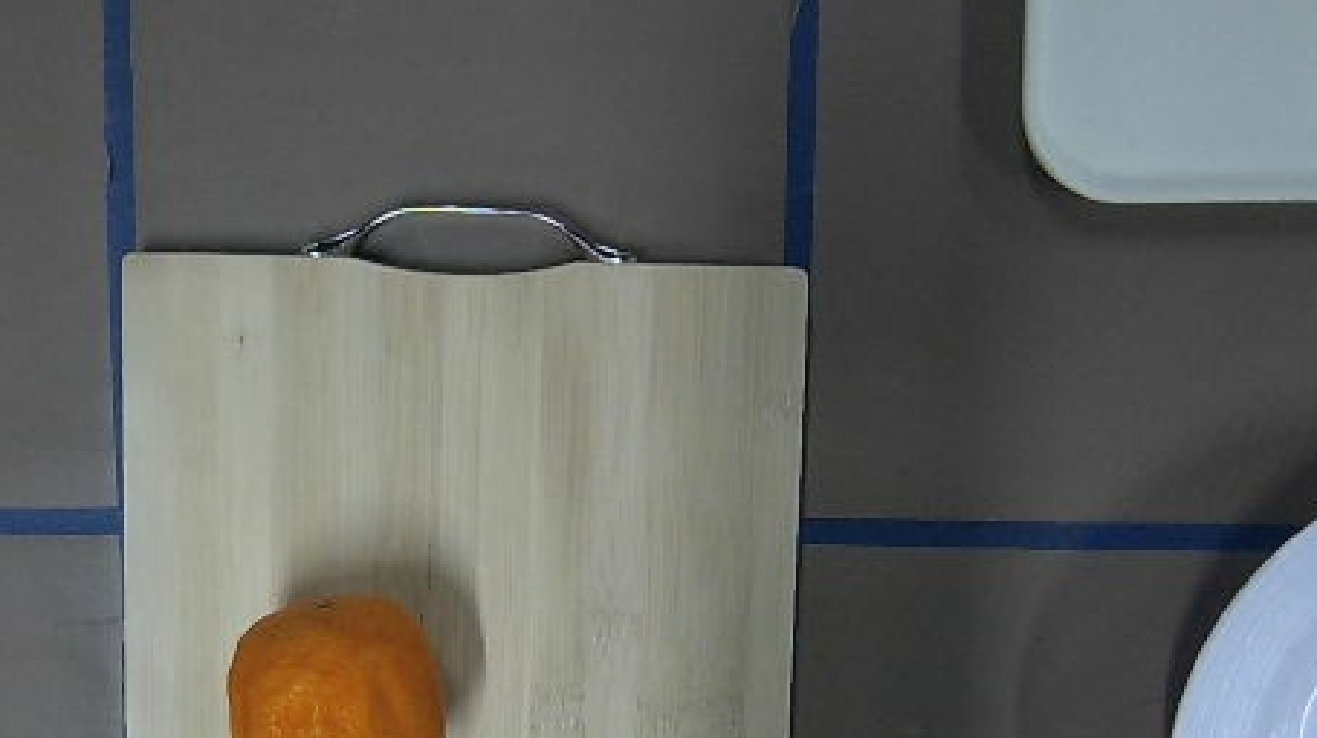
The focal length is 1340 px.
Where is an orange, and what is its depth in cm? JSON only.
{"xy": [334, 675], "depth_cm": 42.1}
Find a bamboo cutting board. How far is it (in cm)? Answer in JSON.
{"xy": [554, 458], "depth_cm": 47.7}
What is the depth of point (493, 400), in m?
0.476
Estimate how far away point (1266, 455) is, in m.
0.475
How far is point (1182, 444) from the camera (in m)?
0.476
